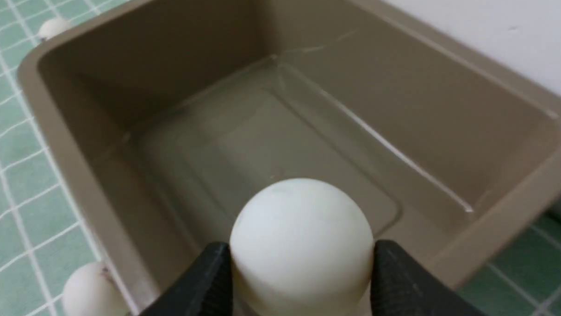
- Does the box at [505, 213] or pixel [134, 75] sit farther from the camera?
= pixel [134, 75]
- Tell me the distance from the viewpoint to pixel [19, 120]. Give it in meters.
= 0.406
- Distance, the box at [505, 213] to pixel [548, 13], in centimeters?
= 10.2
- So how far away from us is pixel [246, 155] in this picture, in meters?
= 0.340
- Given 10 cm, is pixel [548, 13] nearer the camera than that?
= No
